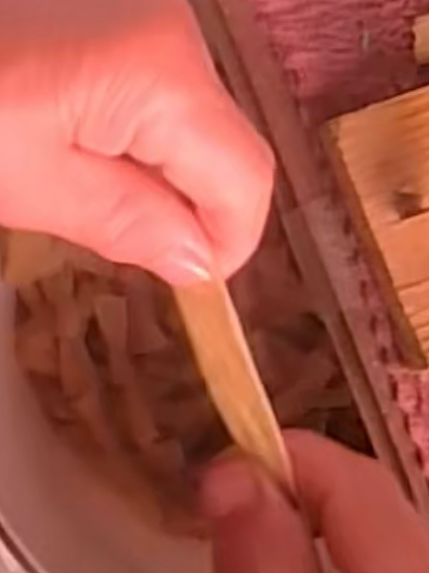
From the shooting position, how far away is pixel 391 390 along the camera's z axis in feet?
1.219

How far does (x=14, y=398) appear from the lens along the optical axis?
536mm

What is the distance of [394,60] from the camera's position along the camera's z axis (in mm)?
370

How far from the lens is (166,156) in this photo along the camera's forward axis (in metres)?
0.237

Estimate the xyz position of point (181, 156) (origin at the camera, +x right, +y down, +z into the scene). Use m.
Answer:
(-0.008, -0.030, 0.237)

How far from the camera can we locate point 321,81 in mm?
367

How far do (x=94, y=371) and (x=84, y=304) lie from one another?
3.4 cm

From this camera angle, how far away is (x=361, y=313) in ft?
1.223

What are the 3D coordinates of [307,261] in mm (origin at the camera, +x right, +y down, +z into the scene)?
(34, -10, 380)

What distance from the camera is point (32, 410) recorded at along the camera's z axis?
0.547 metres

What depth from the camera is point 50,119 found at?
8.91 inches

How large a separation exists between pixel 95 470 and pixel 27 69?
36.7 cm

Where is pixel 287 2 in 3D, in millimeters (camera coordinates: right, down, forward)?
(27, -103, 368)

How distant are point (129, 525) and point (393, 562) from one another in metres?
0.323

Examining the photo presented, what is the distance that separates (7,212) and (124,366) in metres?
0.311

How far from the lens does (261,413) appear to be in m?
0.273

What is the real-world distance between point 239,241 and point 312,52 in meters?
0.131
